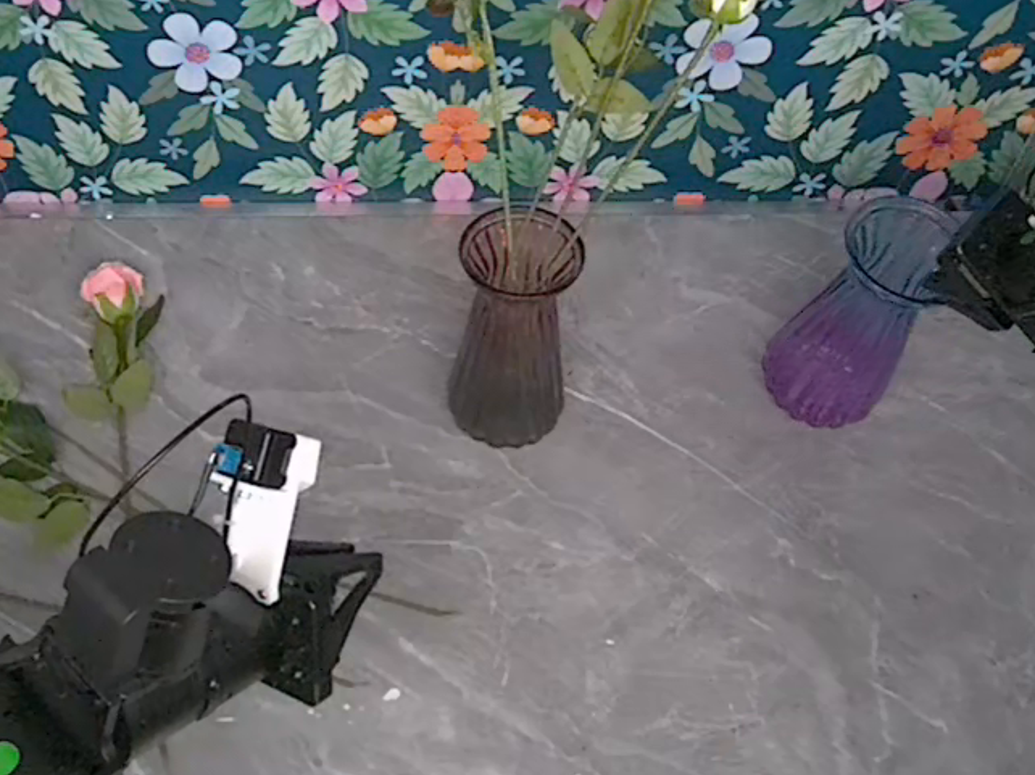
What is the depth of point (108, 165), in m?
1.212
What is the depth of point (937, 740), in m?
0.885
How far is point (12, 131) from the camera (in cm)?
118.4
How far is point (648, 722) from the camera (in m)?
0.895
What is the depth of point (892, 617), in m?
0.948
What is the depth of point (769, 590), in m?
0.955
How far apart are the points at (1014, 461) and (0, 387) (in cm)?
89.8
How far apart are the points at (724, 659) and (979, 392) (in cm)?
37.7
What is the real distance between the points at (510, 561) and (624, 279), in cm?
34.0
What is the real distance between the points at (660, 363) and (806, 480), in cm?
16.7
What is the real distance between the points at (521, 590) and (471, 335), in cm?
21.2
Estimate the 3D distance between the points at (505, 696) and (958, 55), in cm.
73.6
